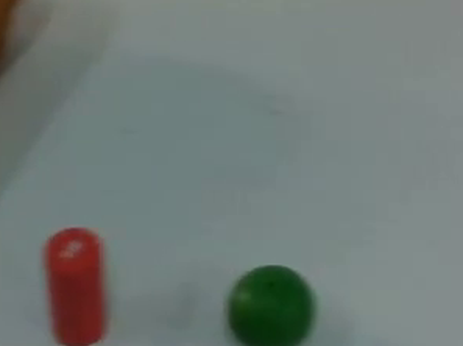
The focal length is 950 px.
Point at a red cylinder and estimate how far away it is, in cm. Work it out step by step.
Position in the image: (74, 253)
Edges: (49, 288), (103, 286)
Size in pixels = √((103 − 49)² + (288 − 286)²) = 54 px
Actual size ≈ 2.6 cm
Distance from the camera = focal length × actual size ÷ size in pixels = 950 × 2.6 ÷ 54 = 45.7 cm
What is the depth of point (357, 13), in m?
0.658
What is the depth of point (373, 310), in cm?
48.9
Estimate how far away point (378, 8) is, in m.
0.660
